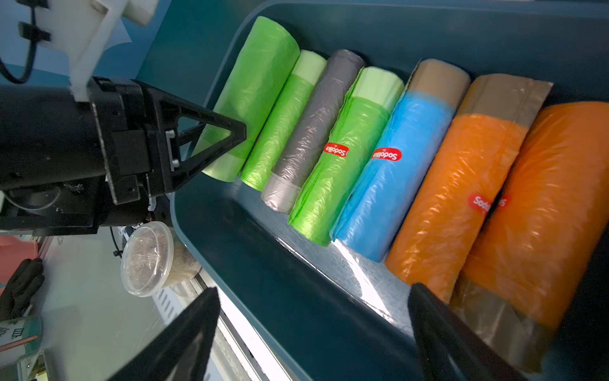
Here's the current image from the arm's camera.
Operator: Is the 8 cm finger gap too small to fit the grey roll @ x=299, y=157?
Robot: no
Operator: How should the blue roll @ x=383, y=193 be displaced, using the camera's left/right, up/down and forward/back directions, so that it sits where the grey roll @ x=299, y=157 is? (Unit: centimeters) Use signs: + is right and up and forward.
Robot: (-6.4, +2.9, +4.0)
